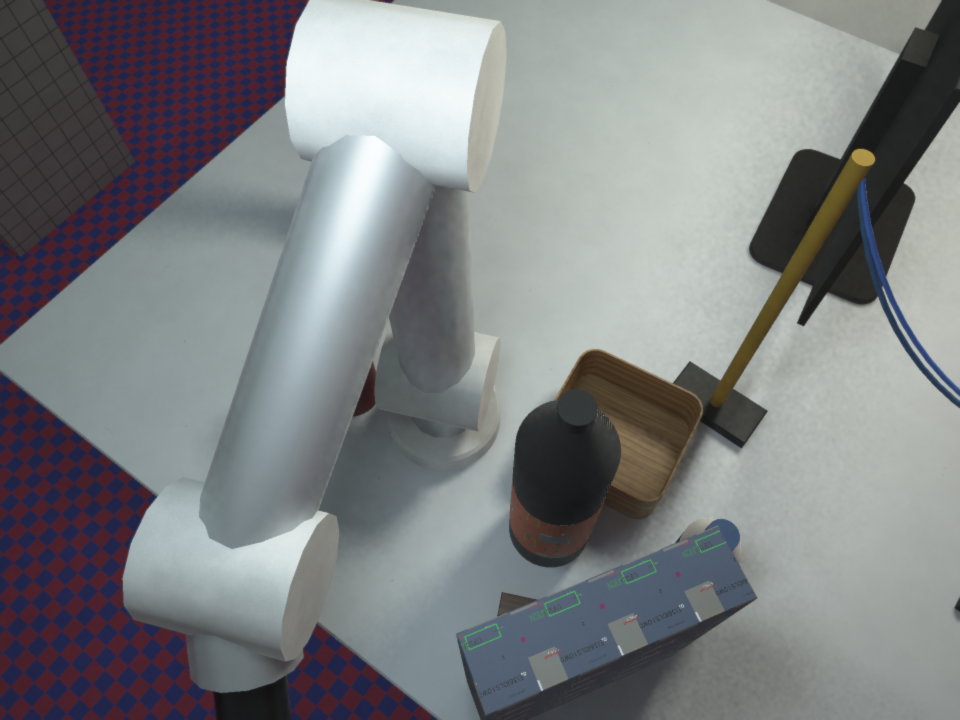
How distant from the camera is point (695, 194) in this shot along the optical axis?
106.7cm

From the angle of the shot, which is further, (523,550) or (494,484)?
(494,484)

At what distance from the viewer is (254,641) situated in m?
0.49

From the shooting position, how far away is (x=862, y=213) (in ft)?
1.90

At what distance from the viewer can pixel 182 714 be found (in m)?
1.44

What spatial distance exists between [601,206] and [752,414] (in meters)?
0.35

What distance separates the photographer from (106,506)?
162.9cm

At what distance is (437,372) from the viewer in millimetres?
720

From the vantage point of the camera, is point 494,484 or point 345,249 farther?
point 494,484

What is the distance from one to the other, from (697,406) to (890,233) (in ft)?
1.33

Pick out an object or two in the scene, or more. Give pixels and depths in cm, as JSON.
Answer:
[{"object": "box", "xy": [602, 628], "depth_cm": 51.9}, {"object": "bottle", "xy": [561, 477], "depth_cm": 61.1}]

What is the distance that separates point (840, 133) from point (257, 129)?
2.778ft

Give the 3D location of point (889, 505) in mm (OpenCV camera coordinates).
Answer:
(452, 161, 855)

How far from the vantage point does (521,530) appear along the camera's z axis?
0.76 meters

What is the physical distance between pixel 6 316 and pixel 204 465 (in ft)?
4.23

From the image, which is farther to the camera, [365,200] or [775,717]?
[775,717]

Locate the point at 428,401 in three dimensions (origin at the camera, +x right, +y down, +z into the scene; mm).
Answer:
(-51, 41, 766)

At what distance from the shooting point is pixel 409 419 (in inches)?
34.34
